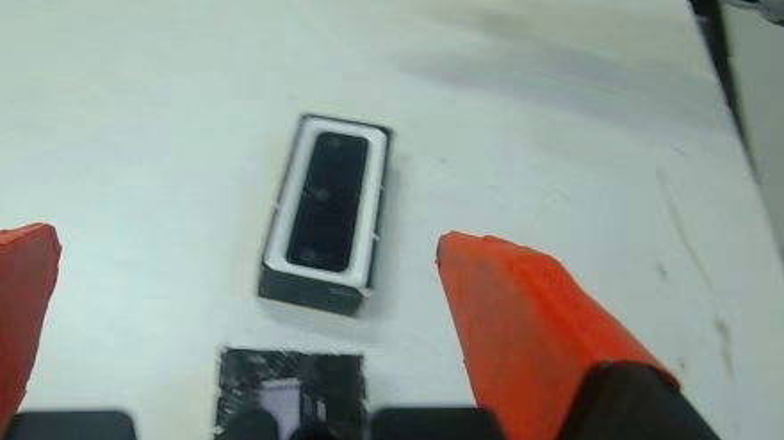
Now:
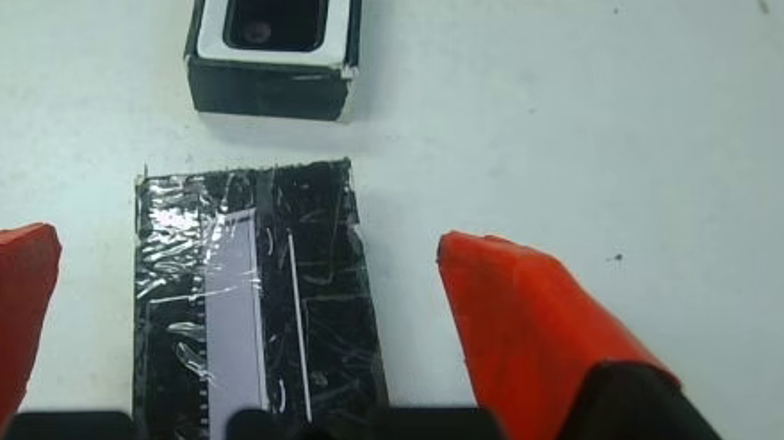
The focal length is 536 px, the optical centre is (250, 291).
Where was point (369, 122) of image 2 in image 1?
[377, 322]
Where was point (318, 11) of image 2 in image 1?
[349, 246]
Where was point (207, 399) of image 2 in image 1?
out of view
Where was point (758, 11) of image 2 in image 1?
[658, 276]
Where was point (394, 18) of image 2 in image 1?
[399, 251]
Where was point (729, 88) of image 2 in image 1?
[633, 330]
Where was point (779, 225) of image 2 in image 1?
hidden
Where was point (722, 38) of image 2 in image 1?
[630, 293]
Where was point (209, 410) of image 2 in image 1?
out of view
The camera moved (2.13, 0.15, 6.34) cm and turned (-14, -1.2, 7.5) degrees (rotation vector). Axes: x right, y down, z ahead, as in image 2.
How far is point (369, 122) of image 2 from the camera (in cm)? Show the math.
Same point in image 1: (377, 322)
Lens distortion: small
Without the rotation = (377, 322) rotated by (14, 1.2, -7.5) degrees = (386, 172)
Shift in y = 172 - 122 = 50 px
Pixels from centre = 172 - 291 = -119 px
Depth = (focal length · move down - pixels from centre · move ahead) / shift = (536 · 0.15 - (-119) · 6.34) / 50 = (80.4 - (-754.46)) / 50 = 834.86 / 50 = 16.7 cm
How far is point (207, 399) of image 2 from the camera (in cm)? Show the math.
Same point in image 1: out of view, so can't triangulate
Estimated depth ≈ 11.3 cm
